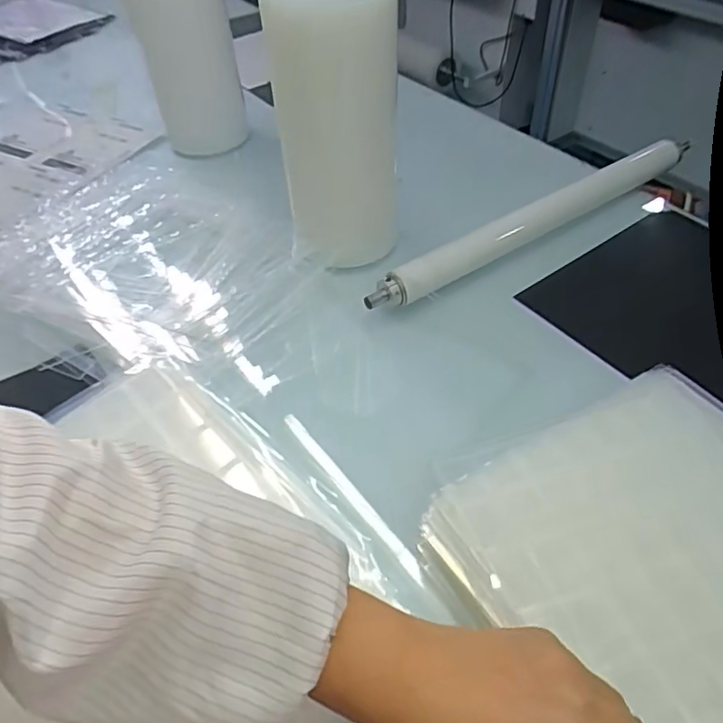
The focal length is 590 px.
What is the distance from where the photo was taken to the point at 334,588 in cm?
25.6

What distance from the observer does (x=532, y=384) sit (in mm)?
618

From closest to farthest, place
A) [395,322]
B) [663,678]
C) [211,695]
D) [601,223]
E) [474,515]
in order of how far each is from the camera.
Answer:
[211,695]
[663,678]
[474,515]
[395,322]
[601,223]

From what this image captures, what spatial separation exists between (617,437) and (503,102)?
2.421 meters

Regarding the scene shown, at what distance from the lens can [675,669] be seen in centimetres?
33.6

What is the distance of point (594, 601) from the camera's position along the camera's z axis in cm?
36.8

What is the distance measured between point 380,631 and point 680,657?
0.194m

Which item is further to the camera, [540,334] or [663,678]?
[540,334]

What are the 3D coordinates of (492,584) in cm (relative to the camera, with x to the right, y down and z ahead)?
(8.3, 14.2, 37.7)

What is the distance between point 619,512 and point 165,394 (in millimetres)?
361

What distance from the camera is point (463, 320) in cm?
66.2

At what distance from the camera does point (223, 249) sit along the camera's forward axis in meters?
0.740

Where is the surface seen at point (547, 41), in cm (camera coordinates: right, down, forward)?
(72.7, -125.1, 231.7)

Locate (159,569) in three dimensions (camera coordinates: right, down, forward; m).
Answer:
(-0.082, 0.084, 0.241)

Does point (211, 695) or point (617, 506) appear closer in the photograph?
point (211, 695)

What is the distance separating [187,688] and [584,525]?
28.1 cm

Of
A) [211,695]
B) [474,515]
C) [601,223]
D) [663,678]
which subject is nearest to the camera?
[211,695]

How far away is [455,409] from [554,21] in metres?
2.189

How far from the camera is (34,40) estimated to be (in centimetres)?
146.5

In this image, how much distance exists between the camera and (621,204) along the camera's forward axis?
83.2cm

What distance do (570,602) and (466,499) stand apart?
0.094 metres

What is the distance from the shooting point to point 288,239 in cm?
71.3

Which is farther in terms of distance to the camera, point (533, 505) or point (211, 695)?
point (533, 505)
